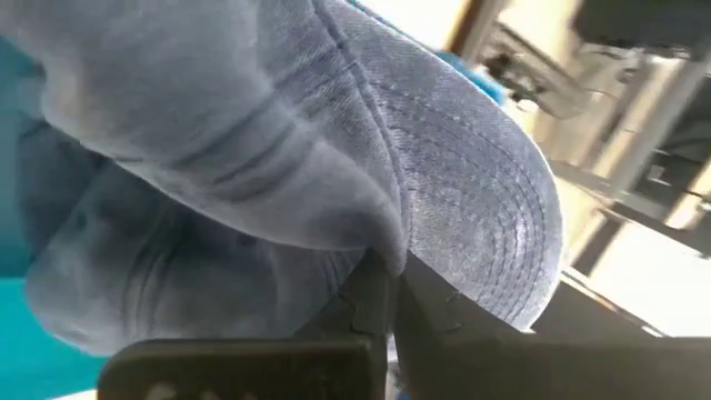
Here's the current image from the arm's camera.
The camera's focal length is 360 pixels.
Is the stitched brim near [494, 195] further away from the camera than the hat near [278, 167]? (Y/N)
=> Y
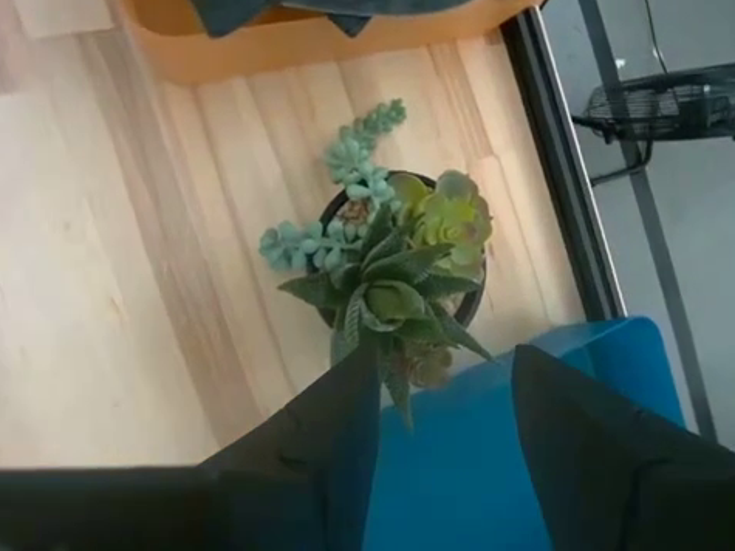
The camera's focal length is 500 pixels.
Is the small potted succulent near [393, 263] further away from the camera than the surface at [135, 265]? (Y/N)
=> N
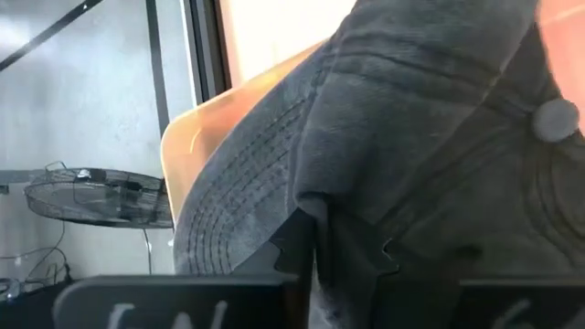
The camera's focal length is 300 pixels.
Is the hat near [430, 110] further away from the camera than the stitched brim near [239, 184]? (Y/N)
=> N
